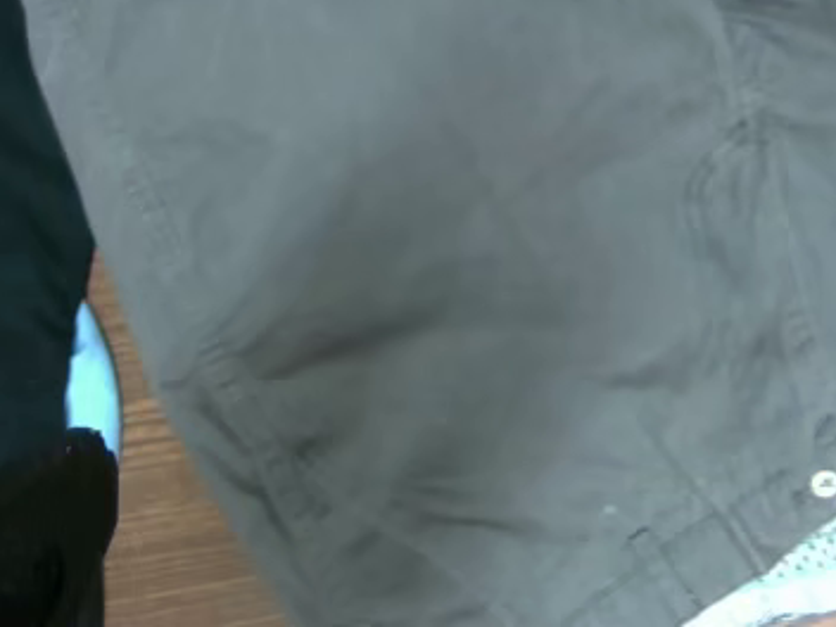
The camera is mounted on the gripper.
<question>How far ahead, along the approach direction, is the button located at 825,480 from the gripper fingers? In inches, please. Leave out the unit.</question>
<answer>9</answer>
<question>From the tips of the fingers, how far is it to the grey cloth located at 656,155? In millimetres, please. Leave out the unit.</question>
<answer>312</answer>
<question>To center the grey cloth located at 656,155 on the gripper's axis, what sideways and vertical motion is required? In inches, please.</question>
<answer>3 right, then 3 down</answer>
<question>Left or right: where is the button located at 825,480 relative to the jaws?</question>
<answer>right</answer>
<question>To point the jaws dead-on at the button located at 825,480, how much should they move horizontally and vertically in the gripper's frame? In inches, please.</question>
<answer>7 right, then 9 down</answer>
